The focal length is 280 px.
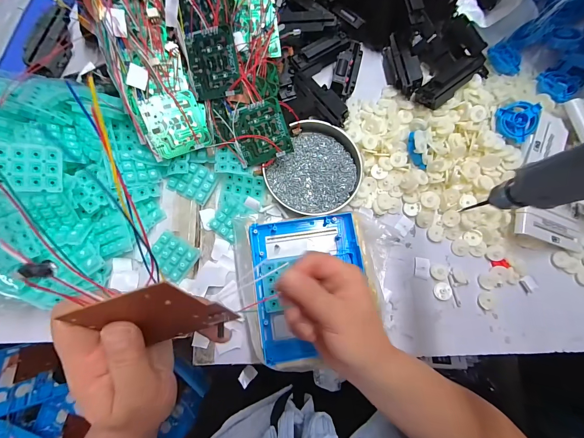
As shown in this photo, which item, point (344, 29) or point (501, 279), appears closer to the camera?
point (501, 279)

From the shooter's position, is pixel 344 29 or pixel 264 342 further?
pixel 344 29

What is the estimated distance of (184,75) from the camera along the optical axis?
354 mm

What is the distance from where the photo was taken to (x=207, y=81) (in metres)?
0.35

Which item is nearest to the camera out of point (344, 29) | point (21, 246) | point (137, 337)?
point (137, 337)

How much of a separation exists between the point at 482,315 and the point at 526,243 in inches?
4.97

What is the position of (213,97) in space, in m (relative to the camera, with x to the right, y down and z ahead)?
(-0.099, -0.154, 0.355)

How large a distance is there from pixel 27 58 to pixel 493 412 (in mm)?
689

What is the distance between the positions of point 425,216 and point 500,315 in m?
0.17

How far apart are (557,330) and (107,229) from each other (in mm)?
616

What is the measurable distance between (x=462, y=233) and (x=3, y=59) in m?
0.68

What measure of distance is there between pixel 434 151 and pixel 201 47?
333mm

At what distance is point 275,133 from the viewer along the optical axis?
0.36 metres

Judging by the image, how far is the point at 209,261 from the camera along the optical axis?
376 mm

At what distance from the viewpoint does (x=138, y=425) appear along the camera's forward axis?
0.619 feet

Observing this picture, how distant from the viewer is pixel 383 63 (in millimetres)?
454

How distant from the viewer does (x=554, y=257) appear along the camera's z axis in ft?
1.34

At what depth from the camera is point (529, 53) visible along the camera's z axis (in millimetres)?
447

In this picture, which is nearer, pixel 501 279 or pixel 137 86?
pixel 137 86

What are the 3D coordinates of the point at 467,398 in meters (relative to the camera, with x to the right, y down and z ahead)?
(0.172, 0.176, 0.272)

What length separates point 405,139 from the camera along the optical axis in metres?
0.40

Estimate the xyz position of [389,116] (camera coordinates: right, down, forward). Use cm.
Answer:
(14.9, -15.7, 42.7)

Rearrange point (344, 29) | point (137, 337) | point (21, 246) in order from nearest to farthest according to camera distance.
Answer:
point (137, 337)
point (21, 246)
point (344, 29)
